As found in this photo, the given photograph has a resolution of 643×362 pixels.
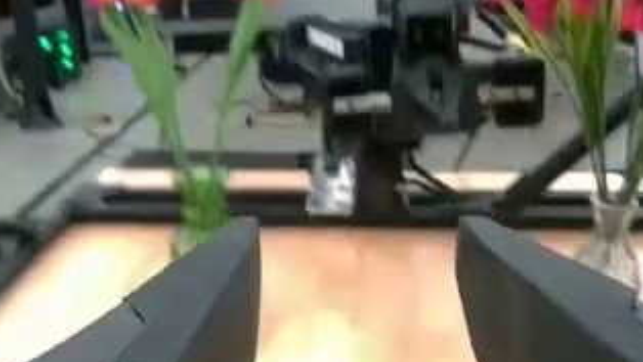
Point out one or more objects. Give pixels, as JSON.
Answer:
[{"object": "clear vase", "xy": [605, 238]}]

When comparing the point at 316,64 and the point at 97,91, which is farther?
the point at 97,91

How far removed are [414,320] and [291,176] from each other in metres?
0.371

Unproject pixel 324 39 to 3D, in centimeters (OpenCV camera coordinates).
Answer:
(0.3, -16.5, 76.6)

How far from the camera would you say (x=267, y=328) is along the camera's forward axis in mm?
586

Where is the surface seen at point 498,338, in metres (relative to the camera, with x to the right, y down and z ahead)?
(0.024, 0.021, 0.091)

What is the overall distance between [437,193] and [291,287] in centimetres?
24.3

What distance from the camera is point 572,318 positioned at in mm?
72

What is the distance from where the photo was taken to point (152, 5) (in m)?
0.451

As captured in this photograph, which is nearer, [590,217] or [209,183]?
[209,183]

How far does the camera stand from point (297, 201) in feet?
2.670

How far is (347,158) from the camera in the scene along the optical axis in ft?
2.882

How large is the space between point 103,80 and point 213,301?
5.376m

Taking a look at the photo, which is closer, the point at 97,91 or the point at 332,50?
the point at 332,50

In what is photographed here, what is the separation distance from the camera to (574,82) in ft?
1.706

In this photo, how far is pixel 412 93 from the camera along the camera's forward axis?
546 millimetres

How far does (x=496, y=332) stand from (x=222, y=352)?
0.038m

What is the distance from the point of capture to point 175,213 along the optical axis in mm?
777
